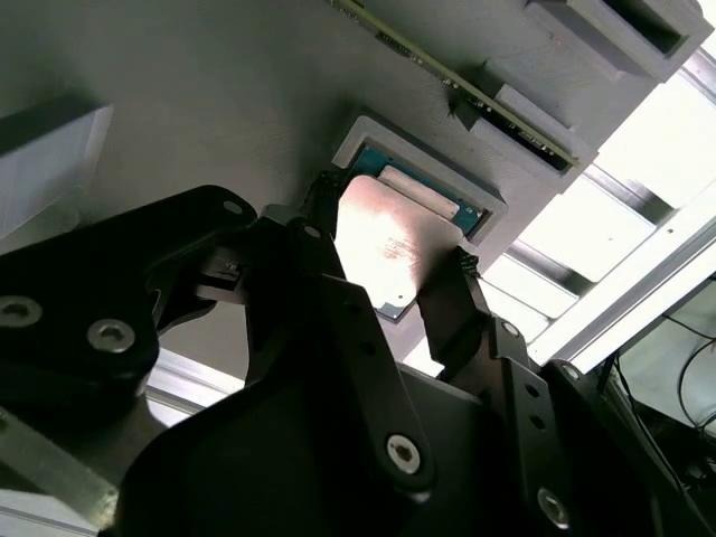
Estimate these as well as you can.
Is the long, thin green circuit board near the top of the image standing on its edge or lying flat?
Standing on its edge

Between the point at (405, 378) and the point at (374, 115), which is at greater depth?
the point at (374, 115)

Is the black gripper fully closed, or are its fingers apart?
Open, with fingers apart

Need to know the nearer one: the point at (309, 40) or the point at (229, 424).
the point at (229, 424)

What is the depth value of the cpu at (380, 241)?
around 14.5 centimeters

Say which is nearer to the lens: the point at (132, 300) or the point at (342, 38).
the point at (132, 300)

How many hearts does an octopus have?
An octopus has three hearts.

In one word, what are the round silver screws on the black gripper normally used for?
Fastening

